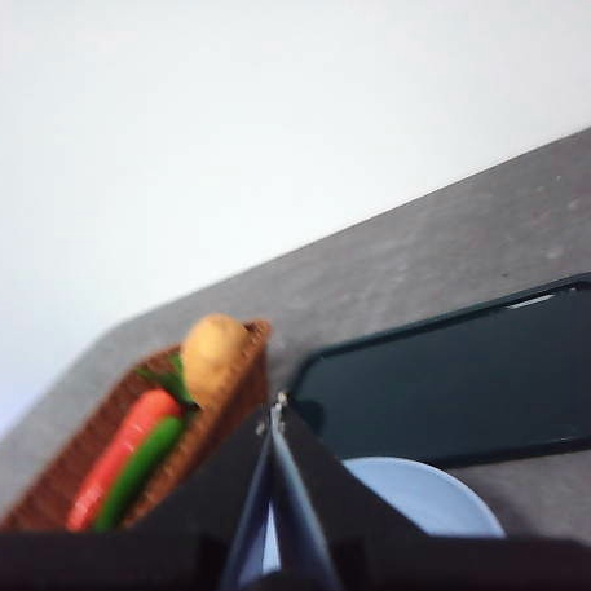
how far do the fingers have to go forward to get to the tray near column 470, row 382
23.9 centimetres

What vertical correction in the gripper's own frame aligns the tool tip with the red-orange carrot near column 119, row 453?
down: 23.2 centimetres

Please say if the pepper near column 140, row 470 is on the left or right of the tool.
left

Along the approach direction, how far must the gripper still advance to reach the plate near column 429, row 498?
15.0 centimetres

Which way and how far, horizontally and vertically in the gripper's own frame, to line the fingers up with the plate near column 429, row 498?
right: 8.4 centimetres, down: 13.6 centimetres

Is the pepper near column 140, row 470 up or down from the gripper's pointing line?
down

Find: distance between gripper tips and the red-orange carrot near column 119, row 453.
42.3 centimetres

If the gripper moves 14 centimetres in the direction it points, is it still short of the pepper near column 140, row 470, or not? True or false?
true

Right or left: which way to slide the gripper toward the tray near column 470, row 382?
right

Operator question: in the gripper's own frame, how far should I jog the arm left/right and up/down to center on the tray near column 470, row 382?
right: 13.1 centimetres, down: 11.3 centimetres

